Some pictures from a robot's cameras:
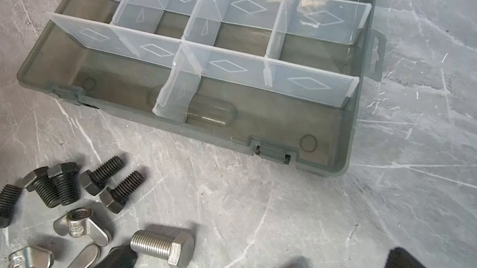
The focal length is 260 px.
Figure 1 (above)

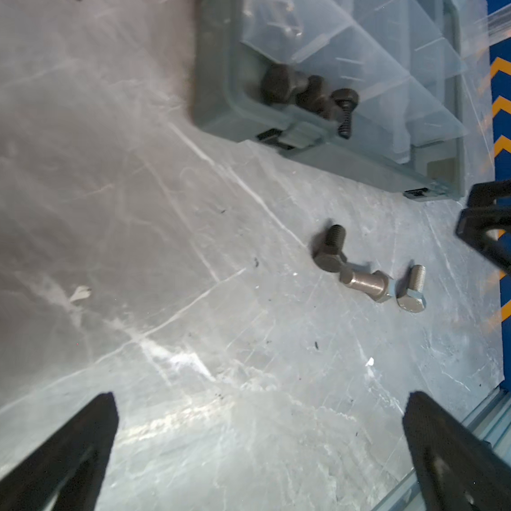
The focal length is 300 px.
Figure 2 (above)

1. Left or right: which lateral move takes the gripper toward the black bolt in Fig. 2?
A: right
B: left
A
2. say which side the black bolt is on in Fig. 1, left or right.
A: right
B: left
B
